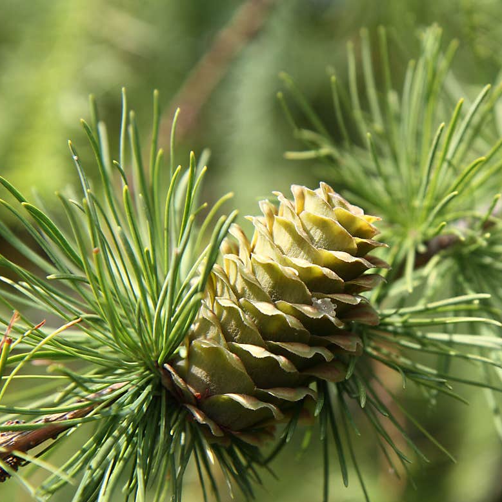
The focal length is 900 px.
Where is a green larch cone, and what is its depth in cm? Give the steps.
Pixel: (278, 313)
Opposite edges: (210, 429), (348, 202)
Size in pixels = √((348 - 210)² + (429 - 202)²) = 266 px
Real size ≈ 3.0 cm
Depth = focal length × real size / size in pixels = 900 × 3.0 / 266 = 10.2 cm
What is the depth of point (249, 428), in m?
0.106
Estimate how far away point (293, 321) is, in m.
0.099
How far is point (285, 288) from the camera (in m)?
0.101
